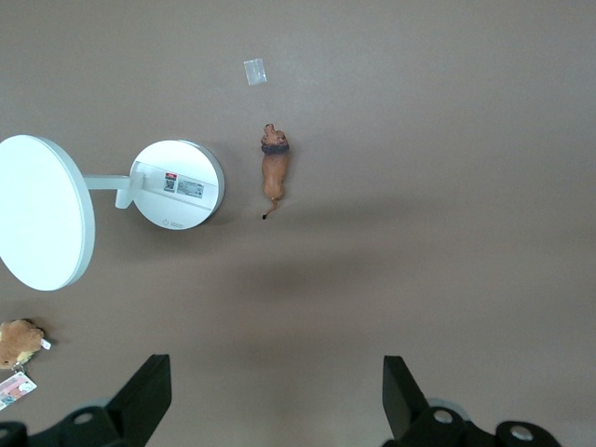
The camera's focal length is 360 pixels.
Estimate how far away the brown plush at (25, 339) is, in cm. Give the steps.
Actual span ≈ 7.1 cm
Edges: (25, 319), (25, 364)
Apparent span = 364 − 319 = 45 px
Depth = focal length × actual span / apparent span = 360 × 7.1 / 45 = 56.8 cm
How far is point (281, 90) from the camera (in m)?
0.47
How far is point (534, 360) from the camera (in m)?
0.57
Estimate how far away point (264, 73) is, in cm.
46.7
